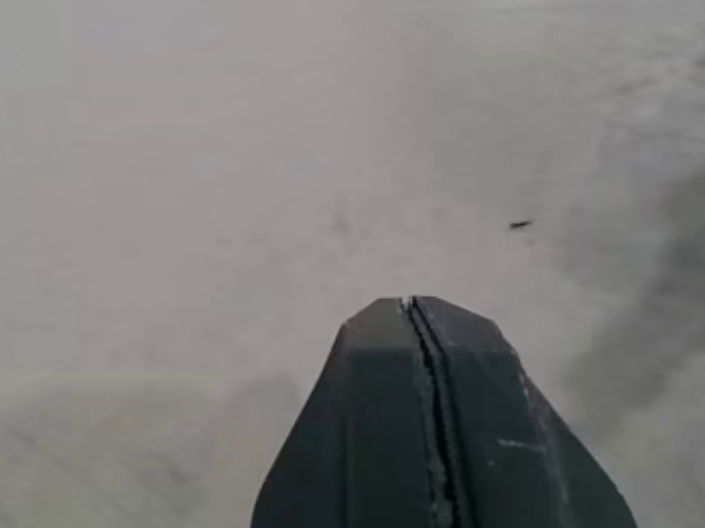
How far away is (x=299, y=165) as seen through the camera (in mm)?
202

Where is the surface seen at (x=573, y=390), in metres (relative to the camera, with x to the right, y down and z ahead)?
(0.040, 0.023, 0.146)

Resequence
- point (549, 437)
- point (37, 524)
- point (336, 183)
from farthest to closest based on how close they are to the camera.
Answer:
point (336, 183)
point (37, 524)
point (549, 437)

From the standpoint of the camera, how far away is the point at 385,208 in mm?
188

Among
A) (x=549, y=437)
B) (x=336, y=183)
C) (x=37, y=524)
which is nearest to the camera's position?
(x=549, y=437)

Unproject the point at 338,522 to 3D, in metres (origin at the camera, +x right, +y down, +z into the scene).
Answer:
(-0.001, 0.020, 0.063)

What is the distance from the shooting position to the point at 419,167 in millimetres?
197

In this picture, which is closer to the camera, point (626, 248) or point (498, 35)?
point (626, 248)

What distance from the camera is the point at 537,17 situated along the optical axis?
0.791ft

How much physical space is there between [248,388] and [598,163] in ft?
0.325

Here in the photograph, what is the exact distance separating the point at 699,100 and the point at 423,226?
84mm

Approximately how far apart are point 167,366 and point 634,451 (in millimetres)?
89

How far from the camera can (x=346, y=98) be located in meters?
0.221

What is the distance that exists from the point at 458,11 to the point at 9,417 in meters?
0.175

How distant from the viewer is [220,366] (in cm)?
15.9

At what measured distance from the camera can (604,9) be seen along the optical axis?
241mm

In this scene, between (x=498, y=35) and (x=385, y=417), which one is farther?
(x=498, y=35)

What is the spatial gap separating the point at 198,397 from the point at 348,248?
48 mm

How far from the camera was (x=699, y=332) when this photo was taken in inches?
6.00

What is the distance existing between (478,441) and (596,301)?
0.334 ft

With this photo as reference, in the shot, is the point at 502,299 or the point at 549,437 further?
the point at 502,299

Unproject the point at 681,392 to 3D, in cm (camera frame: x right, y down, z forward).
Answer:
(5.8, 2.3, 14.3)

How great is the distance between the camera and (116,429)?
15.1 cm
